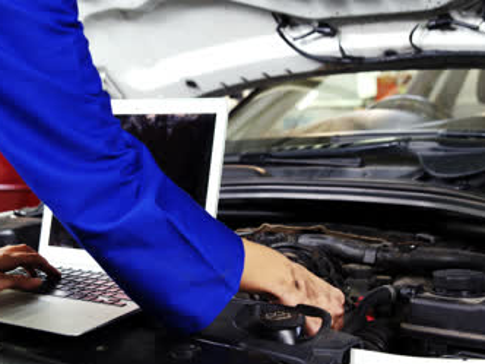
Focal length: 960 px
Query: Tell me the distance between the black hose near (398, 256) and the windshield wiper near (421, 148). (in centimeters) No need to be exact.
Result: 31 centimeters.
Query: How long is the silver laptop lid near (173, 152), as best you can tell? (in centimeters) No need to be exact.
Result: 37 centimeters.
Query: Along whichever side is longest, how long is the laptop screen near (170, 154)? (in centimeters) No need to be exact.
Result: 33 centimeters.
